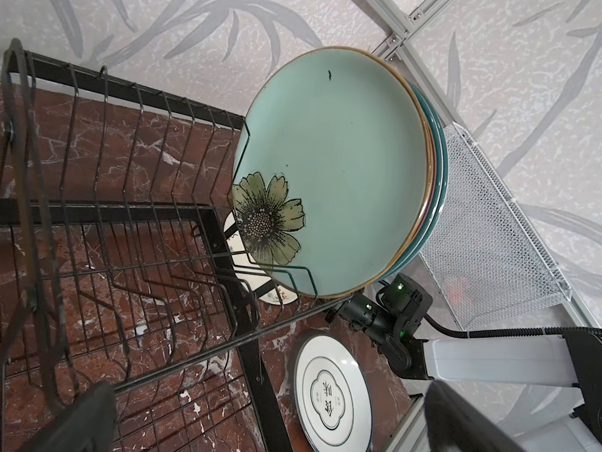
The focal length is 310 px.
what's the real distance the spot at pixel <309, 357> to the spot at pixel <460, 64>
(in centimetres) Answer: 66.6 cm
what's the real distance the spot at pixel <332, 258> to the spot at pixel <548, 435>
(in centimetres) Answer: 35.9 cm
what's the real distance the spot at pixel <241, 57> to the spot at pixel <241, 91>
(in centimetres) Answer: 8.9 cm
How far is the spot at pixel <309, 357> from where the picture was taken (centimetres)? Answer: 57.6 cm
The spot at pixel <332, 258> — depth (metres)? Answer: 0.279 m
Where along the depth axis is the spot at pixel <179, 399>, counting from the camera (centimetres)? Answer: 39.2 cm
